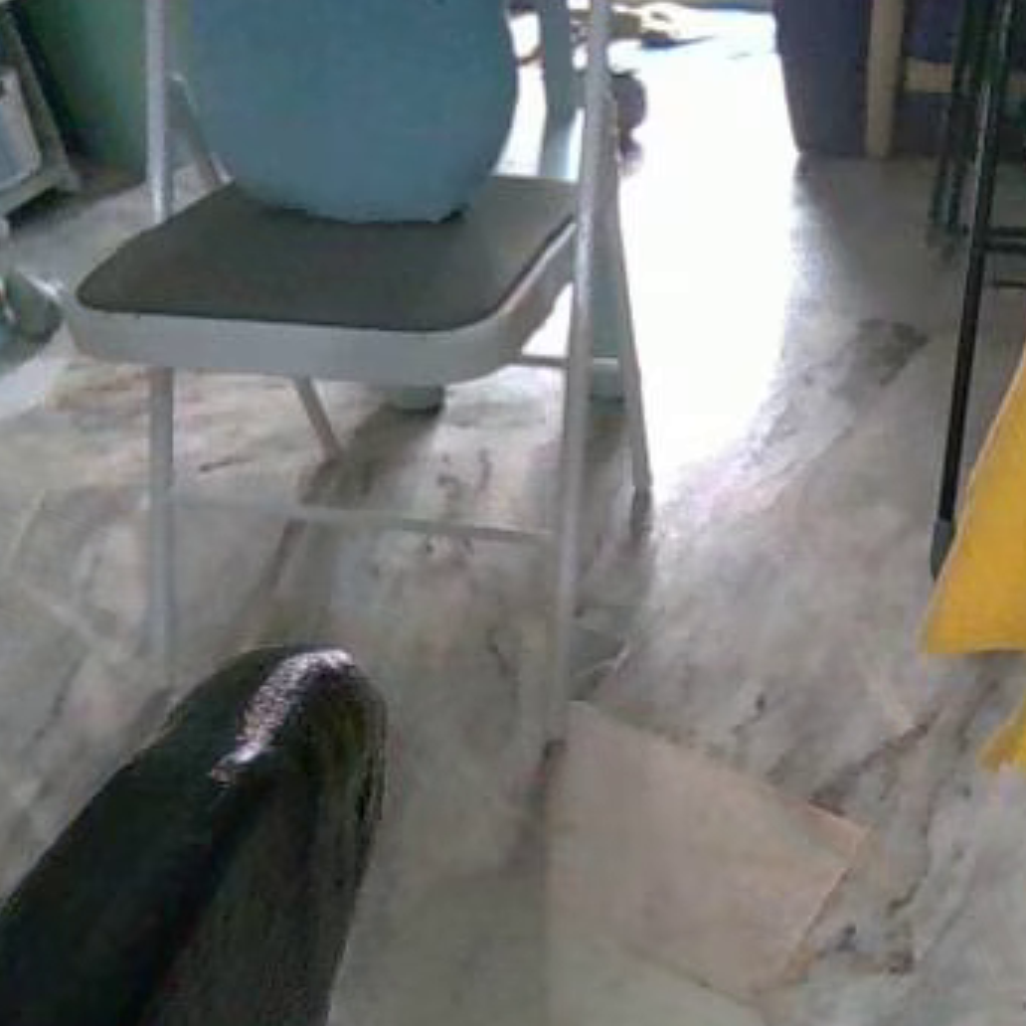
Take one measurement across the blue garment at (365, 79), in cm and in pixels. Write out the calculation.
Actual size ~ 27.0 cm
Edges: (192, 79), (514, 79)
Size in the image = 514 - 192 = 322 px
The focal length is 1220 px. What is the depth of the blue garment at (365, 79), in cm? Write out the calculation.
Distance from the camera = focal length * actual size / size in the image = 1220 * 27.0 / 322 = 102.3 cm
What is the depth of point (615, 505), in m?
1.380
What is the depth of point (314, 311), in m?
0.898
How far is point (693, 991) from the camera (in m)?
0.940
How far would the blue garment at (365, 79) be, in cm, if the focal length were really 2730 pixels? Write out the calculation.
Distance from the camera = focal length * actual size / size in the image = 2730 * 27.0 / 322 = 228.9 cm
